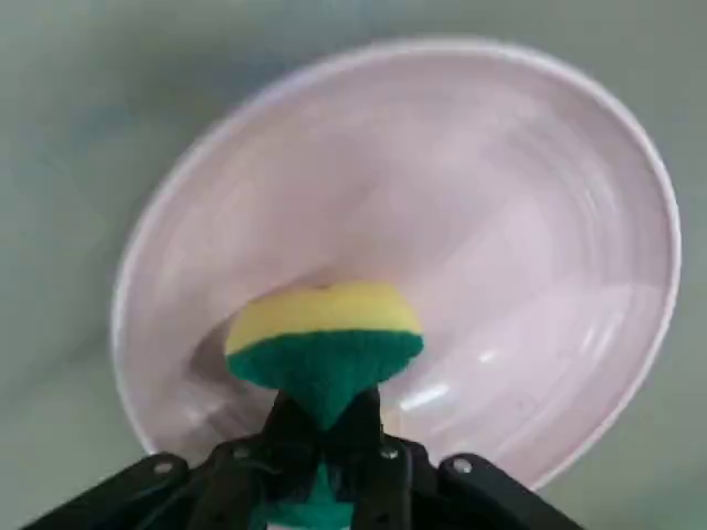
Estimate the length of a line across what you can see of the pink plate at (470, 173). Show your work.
True size: about 18.5 cm
Edges: (134, 234), (677, 277)
Size in pixels = sqrt((677 - 134)^2 + (277 - 234)^2) = 545 px
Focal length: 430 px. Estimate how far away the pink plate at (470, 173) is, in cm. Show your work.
Depth = focal length * true size / size in pixels = 430 * 18.5 / 545 = 14.6 cm
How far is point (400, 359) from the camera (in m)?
0.139
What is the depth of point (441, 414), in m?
0.187
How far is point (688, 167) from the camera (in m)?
0.167
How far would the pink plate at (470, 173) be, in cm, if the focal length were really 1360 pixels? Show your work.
Depth = focal length * true size / size in pixels = 1360 * 18.5 / 545 = 46.2 cm
